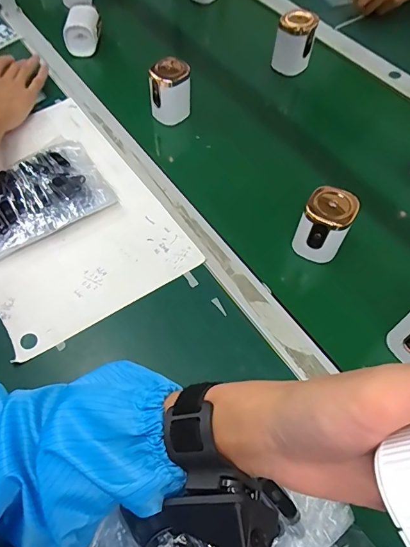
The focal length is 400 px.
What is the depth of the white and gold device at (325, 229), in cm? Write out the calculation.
Edges: (343, 189), (307, 260)
True size: about 9.5 cm
Apparent size = sqrt((343 - 307)^2 + (260 - 189)^2) = 80 px
Distance from the camera = focal length * true size / apparent size = 400 * 9.5 / 80 = 47.5 cm
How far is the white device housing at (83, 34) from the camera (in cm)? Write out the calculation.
Edges: (81, 4), (81, 58)
True size: about 9.5 cm
Apparent size = 58 - 4 = 54 px
Distance from the camera = focal length * true size / apparent size = 400 * 9.5 / 54 = 70.4 cm
